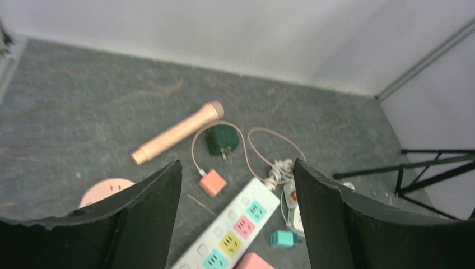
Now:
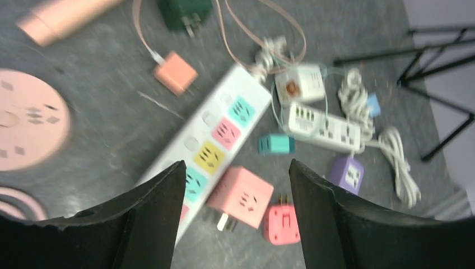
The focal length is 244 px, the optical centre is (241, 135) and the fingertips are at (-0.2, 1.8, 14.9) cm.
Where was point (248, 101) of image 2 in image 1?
[261, 204]
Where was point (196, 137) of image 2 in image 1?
[222, 227]
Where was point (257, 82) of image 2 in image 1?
[268, 190]
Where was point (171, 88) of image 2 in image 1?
[208, 192]
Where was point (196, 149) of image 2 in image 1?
[222, 236]
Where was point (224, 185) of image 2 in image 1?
[240, 267]
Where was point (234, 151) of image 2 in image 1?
[250, 240]
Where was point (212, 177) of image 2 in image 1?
[231, 260]
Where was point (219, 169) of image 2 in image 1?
[237, 254]
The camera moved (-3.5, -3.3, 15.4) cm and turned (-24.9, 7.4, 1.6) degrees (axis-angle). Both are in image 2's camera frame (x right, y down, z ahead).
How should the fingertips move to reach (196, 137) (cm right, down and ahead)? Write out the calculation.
Same point in image 1: (222, 227)
Lens distortion: small, but the point shifts too little to triangulate reliably
Depth ≈ 31.9 cm
Right of the camera = (x - centre x) * depth / focal length = (196 - 241) * 31.9 / 244 = -5.9 cm
Down from the camera = (y - centre y) * depth / focal length = (137 - 135) * 31.9 / 244 = 0.3 cm
From the fingertips = (right, down, depth) - fingertips = (-5.9, 0.3, 31.9) - (-0.2, 1.8, 14.9) = (-5.7, -1.5, 17.0) cm
Between the fingers? no
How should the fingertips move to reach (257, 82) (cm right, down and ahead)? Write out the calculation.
Same point in image 1: (268, 190)
Lens distortion: small
With the camera's turn undone = (268, 190) rotated by (24.9, -7.4, -1.6) degrees = (236, 82)
Shift in x = 236 - 257 = -21 px
Pixels from centre = 236 - 241 = -5 px
Depth = (focal length * move right - pixels from centre * move ahead) / shift = (244 * (-3.5) - (-5) * 15.4) / (-21) = (-854 - (-77)) / (-21) = -777 / (-21) = 37.0 cm
Right of the camera ≈ 2.4 cm
Down from the camera ≈ -8.2 cm
From the fingertips = (right, down, depth) - fingertips = (2.4, -8.2, 37.0) - (-0.2, 1.8, 14.9) = (2.6, -10.0, 22.1) cm
Between the fingers? no
